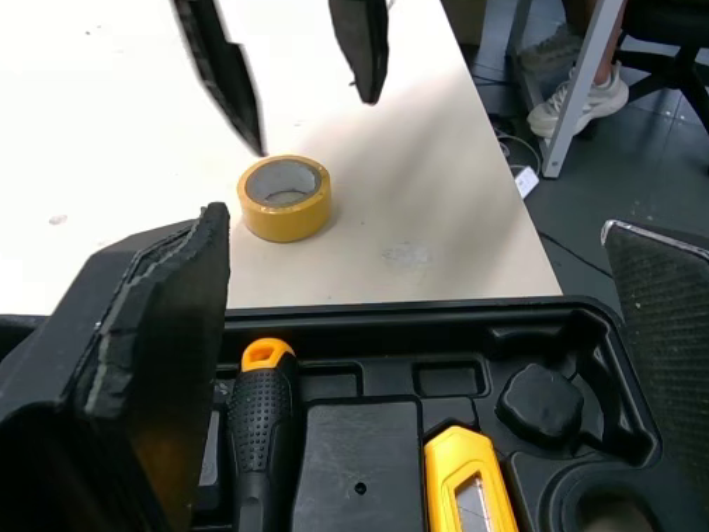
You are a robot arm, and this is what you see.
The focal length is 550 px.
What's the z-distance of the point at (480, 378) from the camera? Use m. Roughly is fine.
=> 0.23
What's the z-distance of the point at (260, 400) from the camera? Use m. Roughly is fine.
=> 0.20
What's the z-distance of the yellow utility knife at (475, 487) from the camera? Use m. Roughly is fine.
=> 0.19
